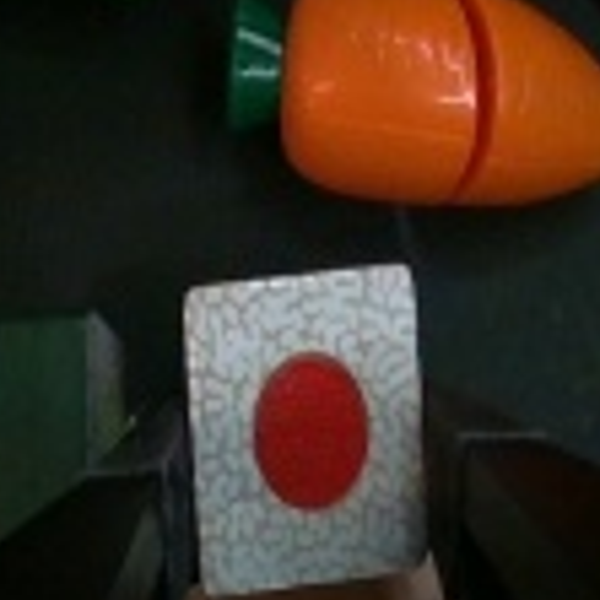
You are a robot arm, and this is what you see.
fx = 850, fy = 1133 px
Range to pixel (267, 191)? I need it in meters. 0.175
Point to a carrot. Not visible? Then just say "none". (451, 83)
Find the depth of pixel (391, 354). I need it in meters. 0.123
